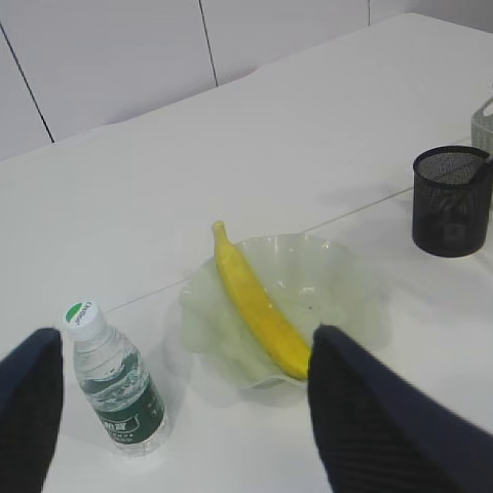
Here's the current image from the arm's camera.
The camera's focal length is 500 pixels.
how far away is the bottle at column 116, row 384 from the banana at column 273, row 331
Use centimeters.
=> About 18.0cm.
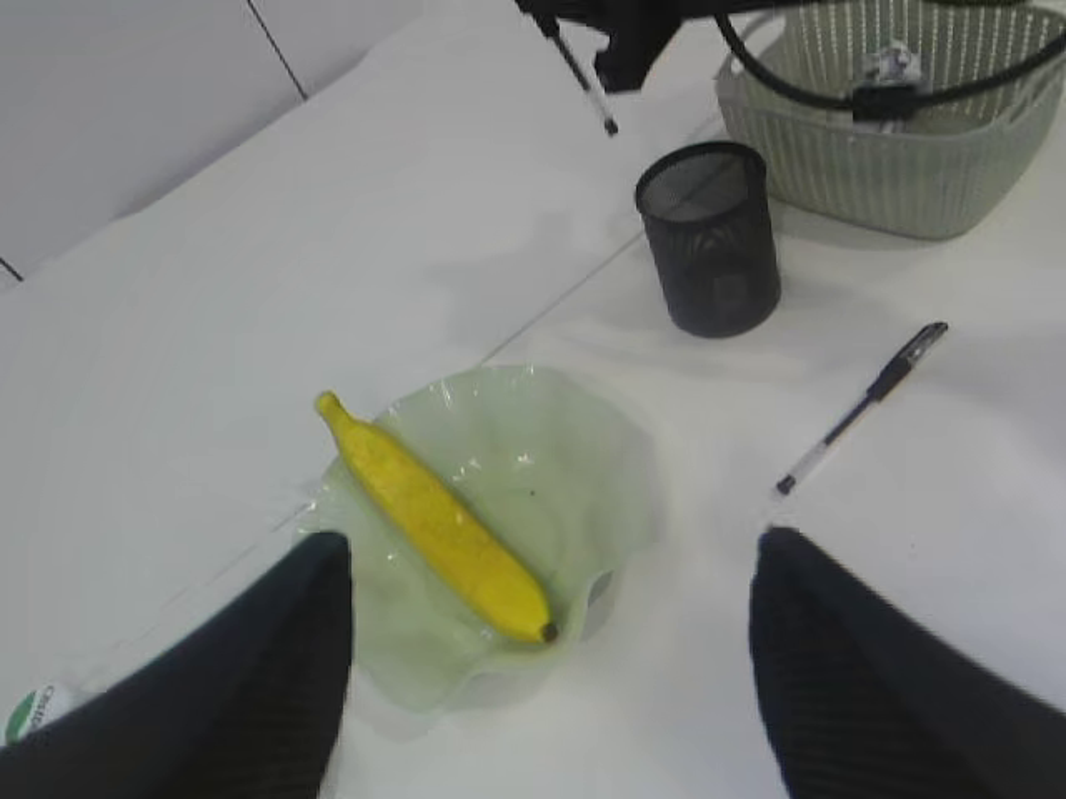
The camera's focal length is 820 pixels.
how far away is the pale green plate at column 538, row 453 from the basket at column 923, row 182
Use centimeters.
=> About 30.3cm.
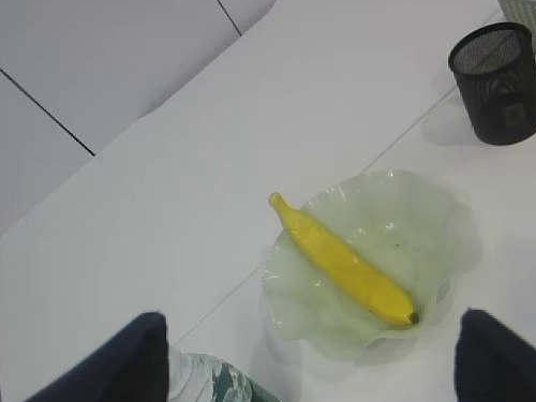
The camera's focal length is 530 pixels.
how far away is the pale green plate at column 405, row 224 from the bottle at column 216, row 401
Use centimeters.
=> About 27.7cm.
